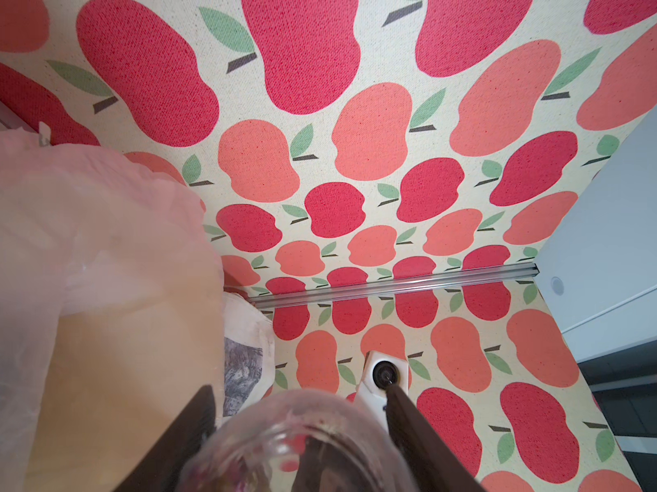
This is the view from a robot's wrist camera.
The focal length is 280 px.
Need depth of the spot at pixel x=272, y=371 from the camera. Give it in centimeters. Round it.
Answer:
Maybe 69 centimeters.
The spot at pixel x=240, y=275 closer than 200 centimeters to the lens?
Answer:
Yes
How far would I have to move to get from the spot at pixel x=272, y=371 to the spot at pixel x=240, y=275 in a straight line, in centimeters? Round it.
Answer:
It's about 27 centimeters.
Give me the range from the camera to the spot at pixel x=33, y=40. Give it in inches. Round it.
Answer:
11 inches.
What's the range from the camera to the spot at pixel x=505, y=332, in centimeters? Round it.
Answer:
Somewhere near 83 centimeters.
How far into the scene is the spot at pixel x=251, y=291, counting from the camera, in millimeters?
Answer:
It's roughly 903 millimeters from the lens.
